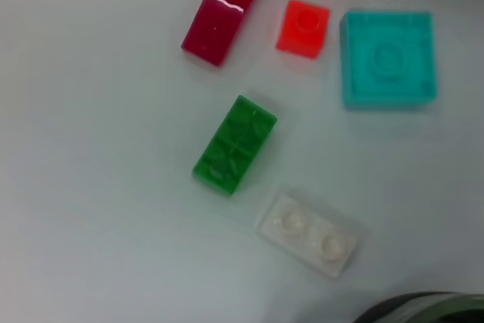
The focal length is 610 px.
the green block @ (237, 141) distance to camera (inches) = 8
